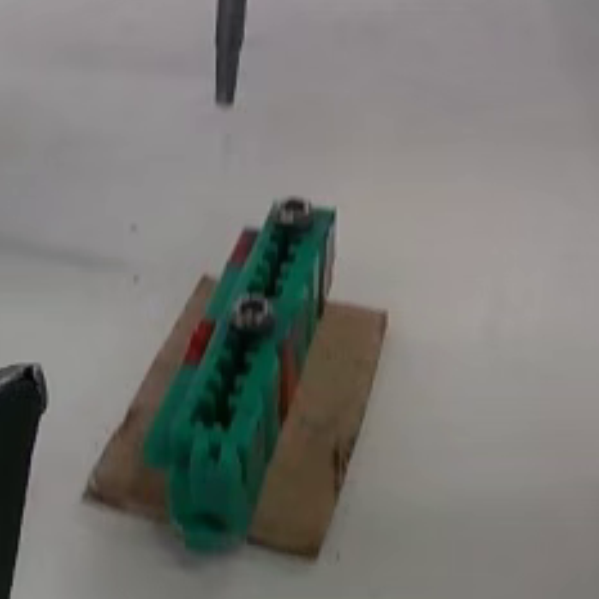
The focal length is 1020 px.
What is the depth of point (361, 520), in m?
0.118
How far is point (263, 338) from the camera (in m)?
0.119
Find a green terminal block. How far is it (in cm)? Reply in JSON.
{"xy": [214, 430], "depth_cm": 11.0}
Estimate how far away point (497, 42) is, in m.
0.209
